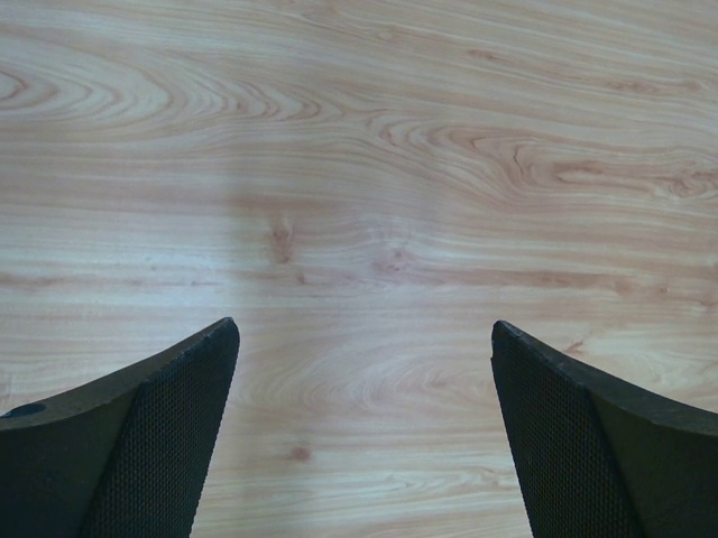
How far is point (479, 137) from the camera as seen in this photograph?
351mm

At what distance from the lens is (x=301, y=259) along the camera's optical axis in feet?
1.076

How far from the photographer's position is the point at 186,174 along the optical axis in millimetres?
300

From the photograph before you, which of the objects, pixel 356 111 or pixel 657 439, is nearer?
pixel 657 439

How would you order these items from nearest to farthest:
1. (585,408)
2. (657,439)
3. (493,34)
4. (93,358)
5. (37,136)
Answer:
(657,439)
(585,408)
(37,136)
(93,358)
(493,34)

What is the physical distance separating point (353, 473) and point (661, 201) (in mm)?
373

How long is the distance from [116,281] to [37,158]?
9.1cm

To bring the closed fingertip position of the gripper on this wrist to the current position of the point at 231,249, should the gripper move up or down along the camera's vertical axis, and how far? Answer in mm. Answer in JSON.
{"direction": "up", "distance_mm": 37}

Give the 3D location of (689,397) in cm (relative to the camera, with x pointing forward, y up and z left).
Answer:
(44.7, -13.0, -33.4)

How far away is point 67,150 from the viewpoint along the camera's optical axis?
0.280 metres

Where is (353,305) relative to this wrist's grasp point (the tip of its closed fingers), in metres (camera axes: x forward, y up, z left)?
(0.194, -0.005, 0.009)

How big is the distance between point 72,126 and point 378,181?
208 millimetres

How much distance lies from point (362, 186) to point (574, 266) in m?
0.207

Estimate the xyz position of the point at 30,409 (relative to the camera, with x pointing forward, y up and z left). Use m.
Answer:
(0.074, -0.024, 0.057)

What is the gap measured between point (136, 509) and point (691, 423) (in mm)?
98

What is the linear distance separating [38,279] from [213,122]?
0.155 metres

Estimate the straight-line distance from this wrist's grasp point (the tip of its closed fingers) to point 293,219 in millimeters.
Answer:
191

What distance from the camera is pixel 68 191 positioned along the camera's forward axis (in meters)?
0.283

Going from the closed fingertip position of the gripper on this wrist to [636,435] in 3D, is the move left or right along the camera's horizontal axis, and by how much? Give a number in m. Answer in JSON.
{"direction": "right", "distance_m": 0.044}

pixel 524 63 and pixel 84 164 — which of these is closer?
pixel 84 164

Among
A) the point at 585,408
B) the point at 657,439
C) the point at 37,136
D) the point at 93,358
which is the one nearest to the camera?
the point at 657,439

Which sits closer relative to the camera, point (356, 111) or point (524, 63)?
point (356, 111)

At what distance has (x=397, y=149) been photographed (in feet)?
1.101

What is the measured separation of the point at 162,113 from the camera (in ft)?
0.956

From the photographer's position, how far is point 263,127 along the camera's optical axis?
0.309m

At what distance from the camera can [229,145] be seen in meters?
0.305

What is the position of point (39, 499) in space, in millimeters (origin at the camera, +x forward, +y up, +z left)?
(60, -32, 46)
